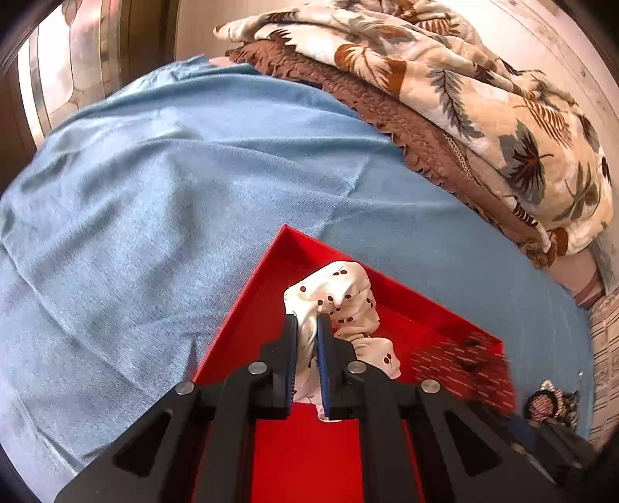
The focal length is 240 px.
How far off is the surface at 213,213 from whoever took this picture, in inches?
7.4 inches
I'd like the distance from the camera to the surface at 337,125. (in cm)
30.2 centimetres
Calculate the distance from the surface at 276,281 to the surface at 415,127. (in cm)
33.2 centimetres
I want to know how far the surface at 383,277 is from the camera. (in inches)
6.3 inches
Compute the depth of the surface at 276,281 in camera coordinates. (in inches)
6.5 inches
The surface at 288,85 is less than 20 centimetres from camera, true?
No
